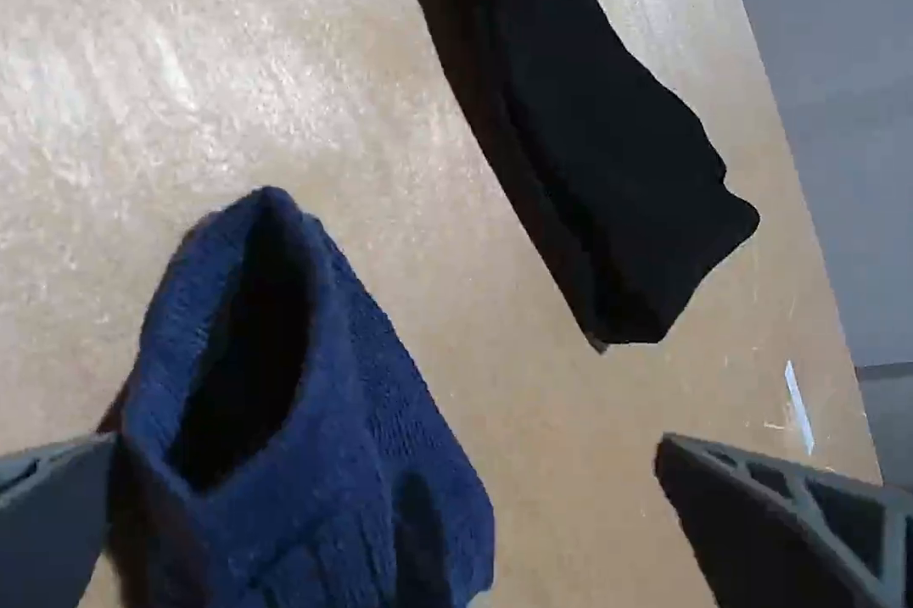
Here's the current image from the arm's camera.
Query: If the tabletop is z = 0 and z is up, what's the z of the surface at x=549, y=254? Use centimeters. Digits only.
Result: 0.0
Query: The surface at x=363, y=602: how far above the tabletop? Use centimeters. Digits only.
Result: 2.1
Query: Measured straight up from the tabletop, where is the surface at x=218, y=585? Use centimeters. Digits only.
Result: 1.7
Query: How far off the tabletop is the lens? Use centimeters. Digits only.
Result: 11.5
